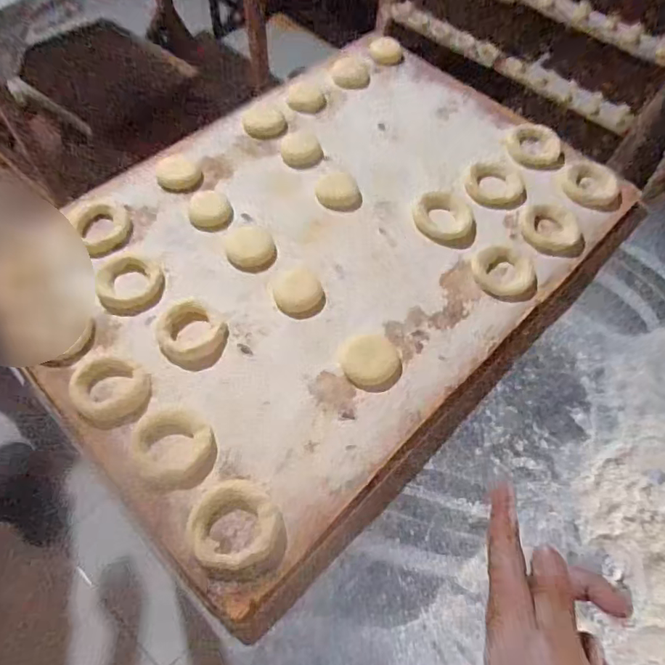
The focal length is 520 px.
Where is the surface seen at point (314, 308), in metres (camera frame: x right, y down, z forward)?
(-0.017, -0.023, 0.495)

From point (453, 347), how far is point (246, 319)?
0.636 feet

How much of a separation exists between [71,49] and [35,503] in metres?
1.294

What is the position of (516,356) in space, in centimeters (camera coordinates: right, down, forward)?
(17.6, 2.3, 49.5)

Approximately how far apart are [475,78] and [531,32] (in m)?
0.234

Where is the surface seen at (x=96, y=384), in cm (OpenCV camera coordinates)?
(-20.2, 4.4, 44.3)

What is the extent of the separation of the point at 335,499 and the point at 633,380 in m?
0.309

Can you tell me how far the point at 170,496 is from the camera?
0.398 meters

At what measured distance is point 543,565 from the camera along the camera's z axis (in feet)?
0.920

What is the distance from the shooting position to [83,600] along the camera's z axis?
3.807 ft

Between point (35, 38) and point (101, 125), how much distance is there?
17.04 inches

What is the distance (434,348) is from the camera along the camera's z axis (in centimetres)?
47.2

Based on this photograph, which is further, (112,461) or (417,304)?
(417,304)

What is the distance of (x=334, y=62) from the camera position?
2.201 ft

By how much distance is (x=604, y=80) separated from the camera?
1.446 meters

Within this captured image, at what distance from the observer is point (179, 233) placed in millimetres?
534

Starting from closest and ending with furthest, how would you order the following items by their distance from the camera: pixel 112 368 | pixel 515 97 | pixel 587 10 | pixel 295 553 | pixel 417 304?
pixel 295 553 < pixel 112 368 < pixel 417 304 < pixel 587 10 < pixel 515 97

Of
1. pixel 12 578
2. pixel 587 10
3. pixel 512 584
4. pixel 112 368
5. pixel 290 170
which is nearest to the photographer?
pixel 512 584

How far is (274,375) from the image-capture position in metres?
0.461

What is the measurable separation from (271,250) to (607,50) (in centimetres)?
137.5

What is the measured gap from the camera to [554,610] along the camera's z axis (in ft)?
0.849

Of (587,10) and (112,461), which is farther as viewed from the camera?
(587,10)

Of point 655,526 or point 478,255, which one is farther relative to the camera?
point 478,255
